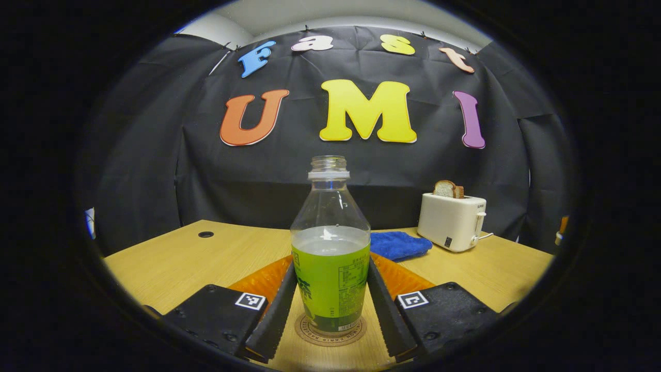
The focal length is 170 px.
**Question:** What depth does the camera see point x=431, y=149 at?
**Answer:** About 468 mm.

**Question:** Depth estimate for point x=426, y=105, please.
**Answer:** About 461 mm.

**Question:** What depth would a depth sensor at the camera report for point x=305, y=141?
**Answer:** About 499 mm.

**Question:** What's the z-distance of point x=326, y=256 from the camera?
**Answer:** About 90 mm.

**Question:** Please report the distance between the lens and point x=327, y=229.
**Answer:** About 97 mm.

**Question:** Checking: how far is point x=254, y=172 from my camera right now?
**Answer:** About 501 mm.

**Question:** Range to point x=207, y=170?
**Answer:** About 502 mm.

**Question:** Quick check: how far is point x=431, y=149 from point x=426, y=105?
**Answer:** About 202 mm.

